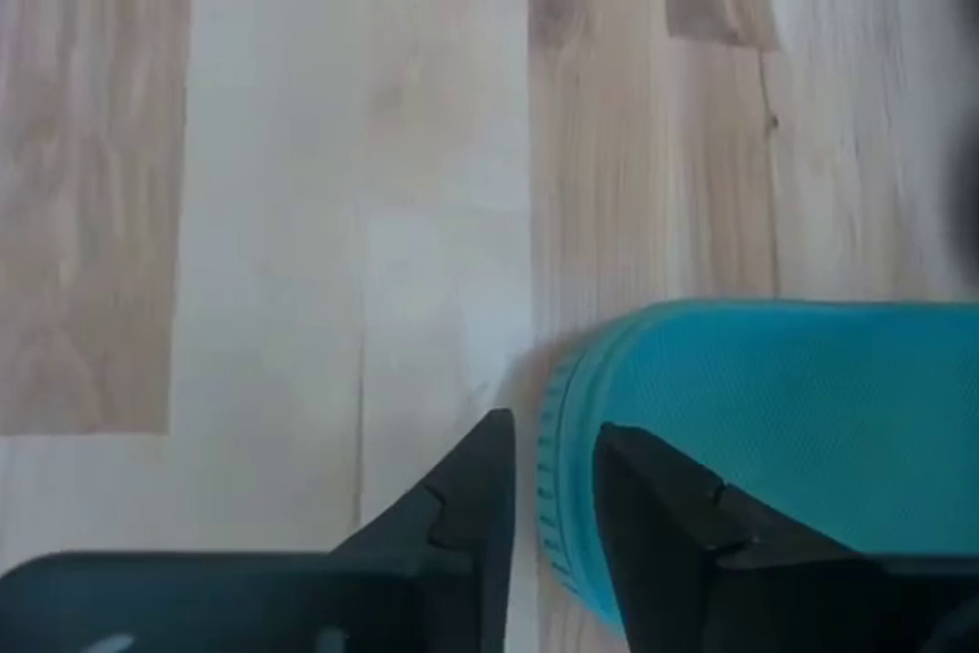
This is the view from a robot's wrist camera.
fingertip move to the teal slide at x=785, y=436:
6.2 centimetres to the right; 2.1 centimetres down; 3.1 centimetres forward.
